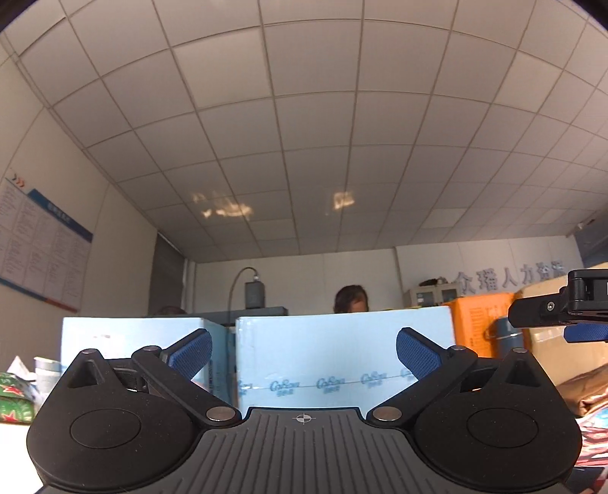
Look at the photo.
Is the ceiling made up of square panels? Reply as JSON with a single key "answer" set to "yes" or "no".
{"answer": "yes"}
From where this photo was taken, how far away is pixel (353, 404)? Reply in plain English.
Maybe 0.48 m.
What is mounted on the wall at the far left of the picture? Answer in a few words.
A notice board with printed text
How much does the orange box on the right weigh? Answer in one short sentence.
The photo can't tell us how much the orange box weighs.
